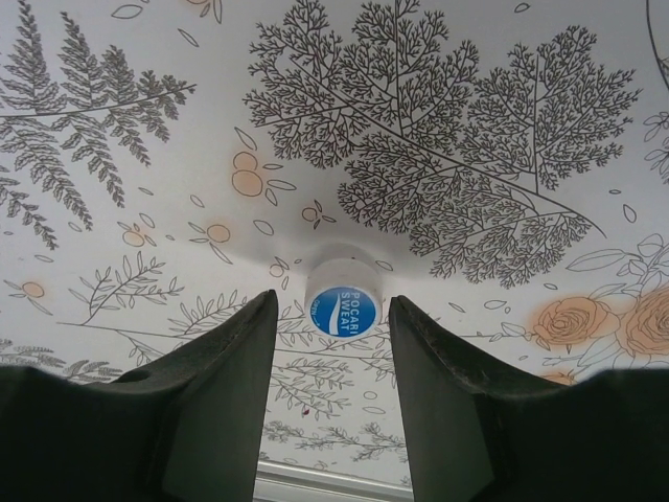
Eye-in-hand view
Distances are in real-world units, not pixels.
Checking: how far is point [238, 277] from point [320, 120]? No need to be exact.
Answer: Straight line: 7cm.
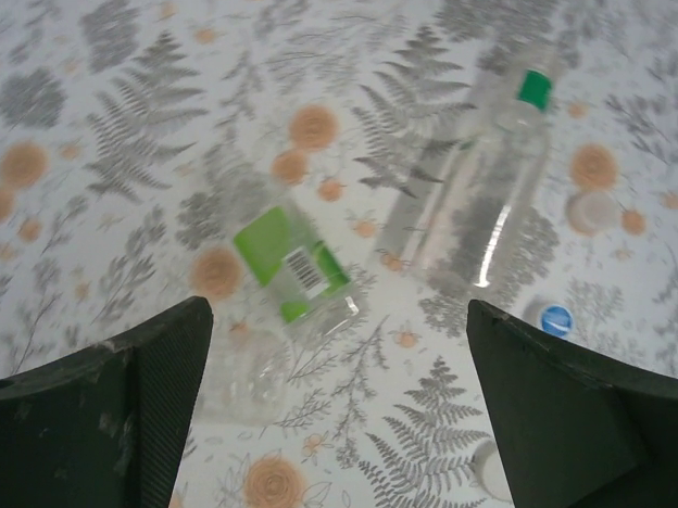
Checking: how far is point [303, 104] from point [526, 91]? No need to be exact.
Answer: Straight line: 18cm.
